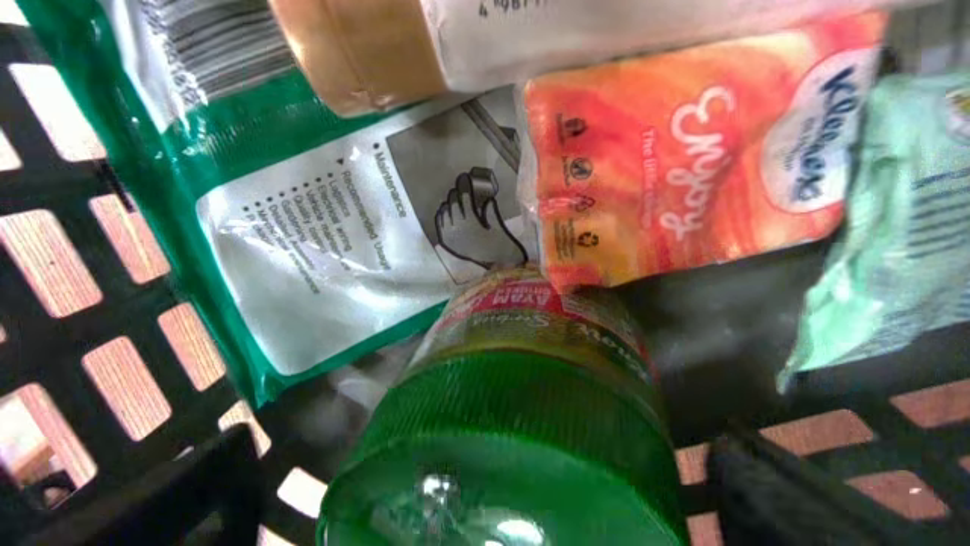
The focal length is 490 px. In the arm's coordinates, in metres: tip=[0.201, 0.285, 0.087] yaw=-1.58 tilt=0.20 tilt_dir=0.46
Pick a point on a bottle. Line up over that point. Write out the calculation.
Bottle: pixel (502, 440)
Going straight down, the gripper lands at: (481, 449)
Gap right in the picture ≈ 0.005 m
Gap up in the picture ≈ 0.015 m
Picture right, in the arm's axes = (cos(yaw), sin(yaw)) = (cos(-1.58), sin(-1.58)) = (-0.009, -1.000)
Picture up, in the arm's axes = (-sin(yaw), cos(yaw)) = (1.000, -0.009)
Move = gap right * picture right + gap up * picture up = 0.005 * (-0.009, -1.000) + 0.015 * (1.000, -0.009) = (0.015, -0.005) m
Goal = tip + move = (0.201, 0.285) + (0.015, -0.005) = (0.216, 0.280) m
Length of the move = sqrt(0.015^2 + (-0.005)^2) = 0.016 m
Lined up before moving (within 0.02 m)? 0.016 < 0.02, so yes
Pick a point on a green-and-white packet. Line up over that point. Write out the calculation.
Green-and-white packet: pixel (303, 260)
Going straight down, the gripper lands at: (481, 449)
Gap right in the picture ≈ -0.058 m
Gap up in the picture ≈ 0.023 m
Picture right, in the arm's axes = (cos(yaw), sin(yaw)) = (cos(-1.58), sin(-1.58)) = (-0.009, -1.000)
Picture up, in the arm's axes = (-sin(yaw), cos(yaw)) = (1.000, -0.009)
Move = gap right * picture right + gap up * picture up = -0.058 * (-0.009, -1.000) + 0.023 * (1.000, -0.009) = (0.024, 0.058) m
Goal = tip + move = (0.201, 0.285) + (0.024, 0.058) = (0.225, 0.343) m
Length of the move = sqrt(0.024^2 + 0.058^2) = 0.063 m
Lined up before moving (within 0.02 m)? 0.063 >= 0.02, so no
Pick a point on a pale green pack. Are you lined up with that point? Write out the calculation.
Pale green pack: pixel (894, 228)
Going straight down, the gripper lands at: (481, 449)
Gap right in the picture ≈ 0.084 m
Gap up in the picture ≈ 0.041 m
Picture right, in the arm's axes = (cos(yaw), sin(yaw)) = (cos(-1.58), sin(-1.58)) = (-0.009, -1.000)
Picture up, in the arm's axes = (-sin(yaw), cos(yaw)) = (1.000, -0.009)
Move = gap right * picture right + gap up * picture up = 0.084 * (-0.009, -1.000) + 0.041 * (1.000, -0.009) = (0.040, -0.084) m
Goal = tip + move = (0.201, 0.285) + (0.040, -0.084) = (0.241, 0.201) m
Length of the move = sqrt(0.040^2 + (-0.084)^2) = 0.093 m
Lined up (within 0.02 m)? 0.093 >= 0.02, so no
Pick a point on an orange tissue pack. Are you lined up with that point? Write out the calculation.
Orange tissue pack: pixel (696, 152)
Going straight down, the gripper lands at: (481, 449)
Gap right in the picture ≈ 0.041 m
Gap up in the picture ≈ 0.055 m
Picture right, in the arm's axes = (cos(yaw), sin(yaw)) = (cos(-1.58), sin(-1.58)) = (-0.009, -1.000)
Picture up, in the arm's axes = (-sin(yaw), cos(yaw)) = (1.000, -0.009)
Move = gap right * picture right + gap up * picture up = 0.041 * (-0.009, -1.000) + 0.055 * (1.000, -0.009) = (0.055, -0.041) m
Goal = tip + move = (0.201, 0.285) + (0.055, -0.041) = (0.256, 0.244) m
Length of the move = sqrt(0.055^2 + (-0.041)^2) = 0.069 m
Lined up (within 0.02 m)? 0.069 >= 0.02, so no
